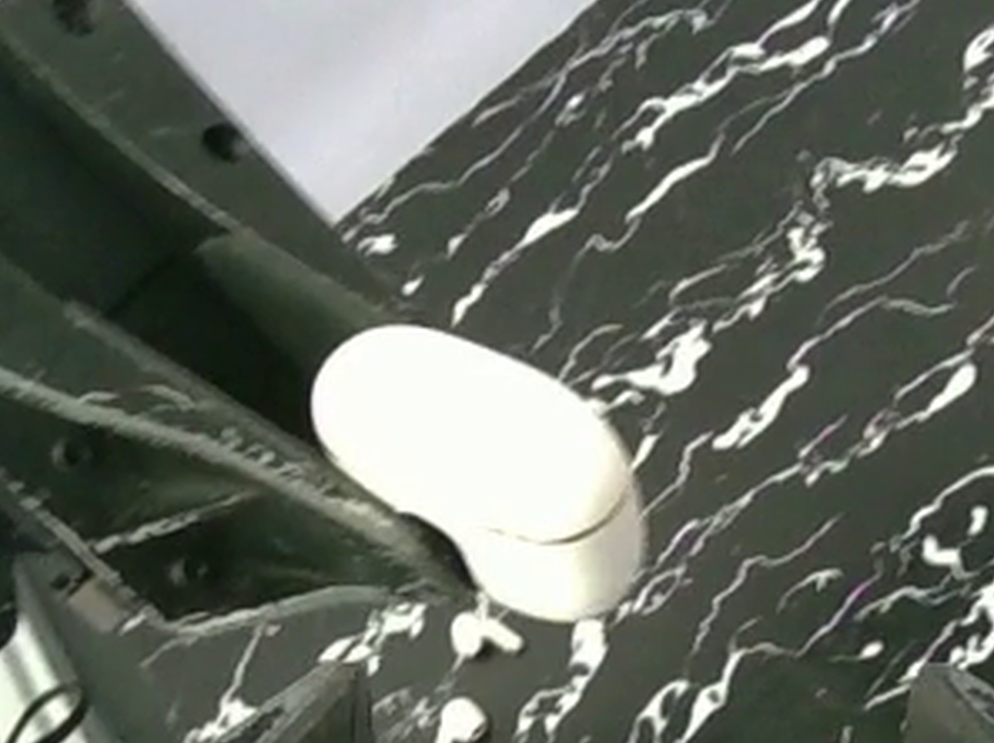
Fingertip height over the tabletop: 35.1 cm
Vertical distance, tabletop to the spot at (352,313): 33.4 cm
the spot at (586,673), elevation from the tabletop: 0.0 cm
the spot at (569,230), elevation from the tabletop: 0.0 cm
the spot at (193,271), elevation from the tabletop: 33.1 cm
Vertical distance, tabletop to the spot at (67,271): 34.4 cm
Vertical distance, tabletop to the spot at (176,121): 35.4 cm
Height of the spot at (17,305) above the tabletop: 36.0 cm
